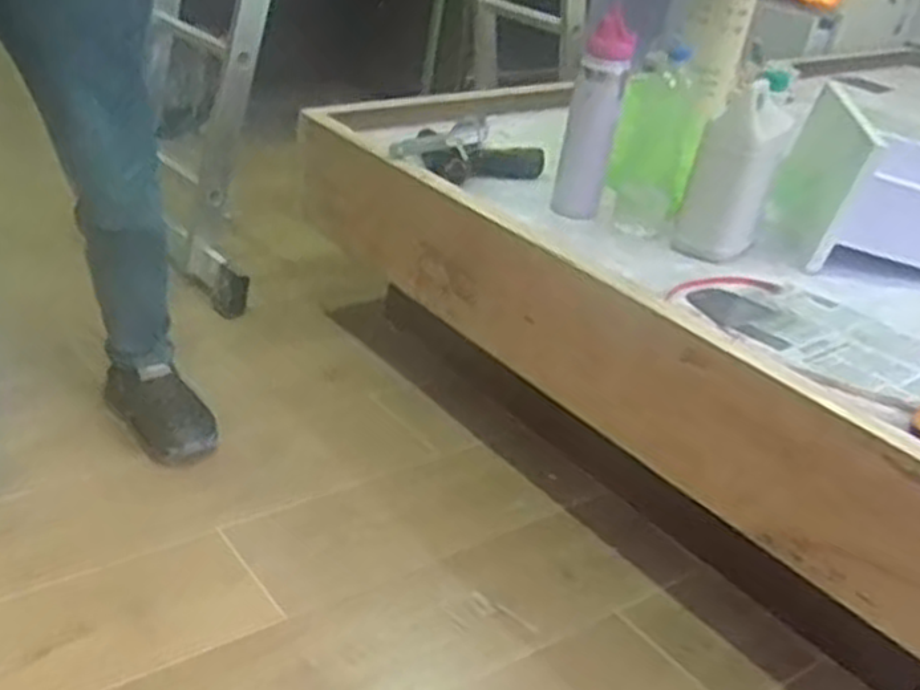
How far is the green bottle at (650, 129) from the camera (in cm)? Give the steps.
Edges: (681, 44), (636, 234)
Actual size ≈ 29.1 cm
Apparent size = √((681 − 636)² + (234 − 44)²) = 195 px
Focal length ≈ 950 px
Depth = focal length × actual size / apparent size = 950 × 29.1 / 195 = 141.8 cm
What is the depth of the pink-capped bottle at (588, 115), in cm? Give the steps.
Edges: (618, 9), (569, 220)
Actual size ≈ 32.5 cm
Apparent size = √((618 − 569)² + (220 − 9)²) = 217 px
Depth = focal length × actual size / apparent size = 950 × 32.5 / 217 = 142.3 cm
